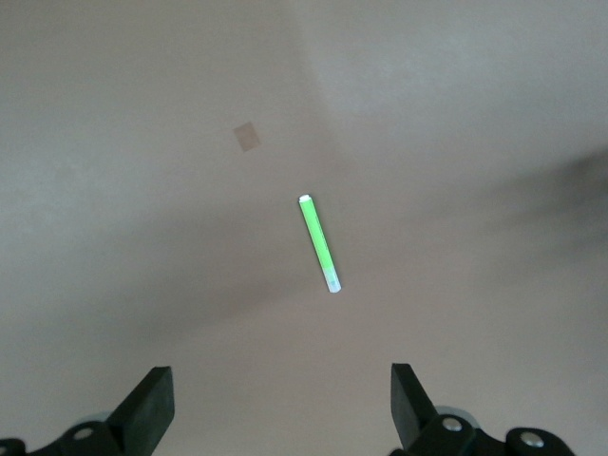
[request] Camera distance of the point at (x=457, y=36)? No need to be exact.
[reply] 43 centimetres
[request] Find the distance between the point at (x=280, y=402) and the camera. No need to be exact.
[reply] 53 centimetres
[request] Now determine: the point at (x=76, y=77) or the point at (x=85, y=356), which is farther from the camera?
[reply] The point at (x=85, y=356)
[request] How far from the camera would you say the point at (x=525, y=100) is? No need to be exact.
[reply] 45 centimetres
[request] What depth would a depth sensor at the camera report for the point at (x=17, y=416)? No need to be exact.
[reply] 51 centimetres
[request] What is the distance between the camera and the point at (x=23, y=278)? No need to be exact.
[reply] 47 centimetres
